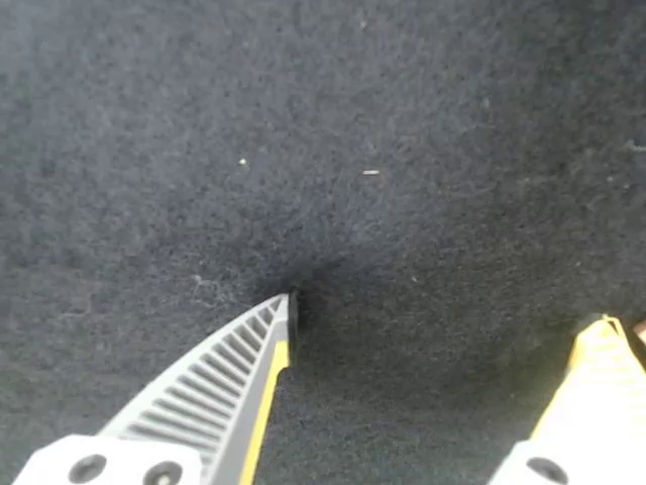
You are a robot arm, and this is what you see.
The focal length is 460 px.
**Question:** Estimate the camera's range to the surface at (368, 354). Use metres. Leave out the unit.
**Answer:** 0.129

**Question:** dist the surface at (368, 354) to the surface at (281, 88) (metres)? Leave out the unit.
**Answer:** 0.075

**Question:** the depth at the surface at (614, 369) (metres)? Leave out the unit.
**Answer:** 0.102

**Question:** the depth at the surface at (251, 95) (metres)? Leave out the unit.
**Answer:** 0.098

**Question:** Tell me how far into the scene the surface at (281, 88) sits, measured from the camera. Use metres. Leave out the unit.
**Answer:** 0.097

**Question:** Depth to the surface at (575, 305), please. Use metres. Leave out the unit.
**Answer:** 0.121

